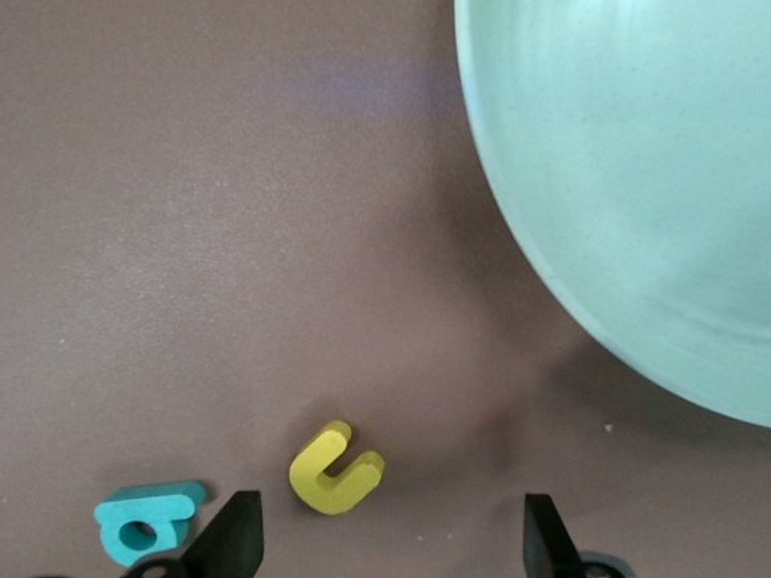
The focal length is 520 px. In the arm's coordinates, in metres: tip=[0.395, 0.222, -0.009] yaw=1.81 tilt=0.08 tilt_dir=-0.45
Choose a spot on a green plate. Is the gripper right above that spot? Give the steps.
Green plate: at (669, 202)
Where the gripper would land: (397, 511)
Offset right in the picture ≈ 0.076 m
Offset up in the picture ≈ 0.094 m
Picture right, in the arm's axes = (cos(yaw), sin(yaw)) = (cos(1.81), sin(1.81)) = (-0.237, 0.972)
Picture up, in the arm's axes = (-sin(yaw), cos(yaw)) = (-0.972, -0.237)
Move = offset right × picture right + offset up × picture up = 0.076 × (-0.237, 0.972) + 0.094 × (-0.972, -0.237) = (-0.109, 0.052) m
Goal = tip + move = (0.395, 0.222) + (-0.109, 0.052) = (0.286, 0.274) m
Distance to move = √((-0.109)² + 0.052²) = 0.121 m
Lined up (within 0.02 m)? 0.121 ≥ 0.02, so no
